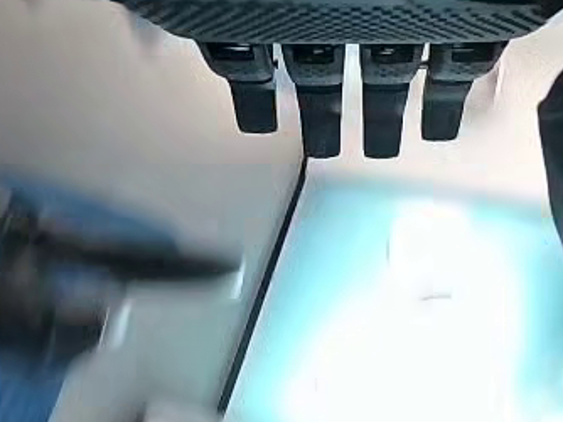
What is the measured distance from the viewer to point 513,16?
0.066m

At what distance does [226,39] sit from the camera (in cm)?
8.4

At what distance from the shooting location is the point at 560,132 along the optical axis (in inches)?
2.95

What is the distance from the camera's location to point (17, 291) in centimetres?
19.6

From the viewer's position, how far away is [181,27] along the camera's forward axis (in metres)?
0.077

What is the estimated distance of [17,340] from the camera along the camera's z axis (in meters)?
0.191
